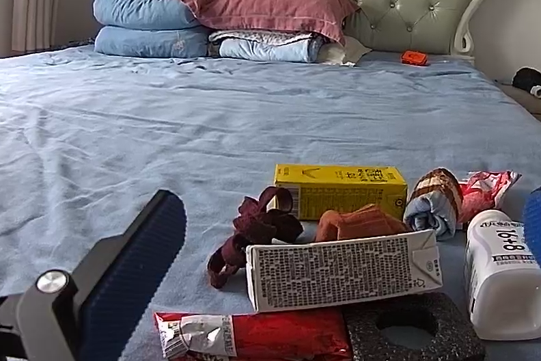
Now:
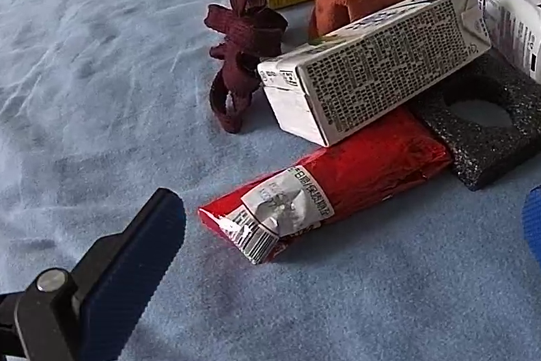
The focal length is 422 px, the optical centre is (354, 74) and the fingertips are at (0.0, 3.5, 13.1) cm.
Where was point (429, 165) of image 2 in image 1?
[331, 356]
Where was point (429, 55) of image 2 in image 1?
[369, 276]
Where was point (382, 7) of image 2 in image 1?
[369, 235]
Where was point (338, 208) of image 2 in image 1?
[241, 352]
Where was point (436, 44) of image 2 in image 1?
[379, 270]
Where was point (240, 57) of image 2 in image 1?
[236, 236]
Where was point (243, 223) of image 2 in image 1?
[171, 330]
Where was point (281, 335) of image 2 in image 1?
out of view
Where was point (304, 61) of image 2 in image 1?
[261, 247]
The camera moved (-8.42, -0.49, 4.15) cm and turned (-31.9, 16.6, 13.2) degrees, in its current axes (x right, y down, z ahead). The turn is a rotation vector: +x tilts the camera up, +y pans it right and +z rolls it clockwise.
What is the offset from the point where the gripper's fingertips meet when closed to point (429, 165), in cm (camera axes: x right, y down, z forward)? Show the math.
Same point in image 1: (331, 356)
Lens distortion: large, but it has little effect on this depth
With the camera's turn undone = (331, 356) rotated by (31.9, -16.6, -13.2) degrees = (249, 104)
Disparity in x = 249 - 429 = -180 px
Pixels from centre = 249 - 354 = -105 px
Depth = (focal length * move right - pixels from centre * move ahead) / disparity = (422 * (-8.42) - (-105) * 4.15) / (-180) = (-3553.24 - (-435.75)) / (-180) = -3117.49 / (-180) = 17.3 cm
Right of the camera = (x - centre x) * depth / focal length = (429 - 354) * 17.3 / 422 = 3.1 cm
Down from the camera = (y - centre y) * depth / focal length = (165 - 74) * 17.3 / 422 = 3.7 cm
Offset = (right, down, depth) - fingertips = (3.1, 3.7, 17.3) - (0.0, 3.5, 13.1) = (3.1, 0.2, 4.2) cm
Between the fingers? no
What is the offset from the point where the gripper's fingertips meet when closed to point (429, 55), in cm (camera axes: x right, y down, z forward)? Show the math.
Same point in image 1: (369, 276)
Lens distortion: large, but it has little effect on this depth
With the camera's turn undone = (369, 276) rotated by (31.9, -16.6, -13.2) degrees = (263, 35)
Disparity in x = 263 - 429 = -166 px
Pixels from centre = 263 - 354 = -91 px
Depth = (focal length * move right - pixels from centre * move ahead) / disparity = (422 * (-8.42) - (-91) * 4.15) / (-166) = (-3553.24 - (-377.65)) / (-166) = -3175.59 / (-166) = 19.1 cm
Right of the camera = (x - centre x) * depth / focal length = (429 - 354) * 19.1 / 422 = 3.4 cm
Down from the camera = (y - centre y) * depth / focal length = (55 - 74) * 19.1 / 422 = -0.9 cm
Offset = (right, down, depth) - fingertips = (3.4, -0.9, 19.1) - (0.0, 3.5, 13.1) = (3.4, -4.4, 6.0) cm
Between the fingers? no
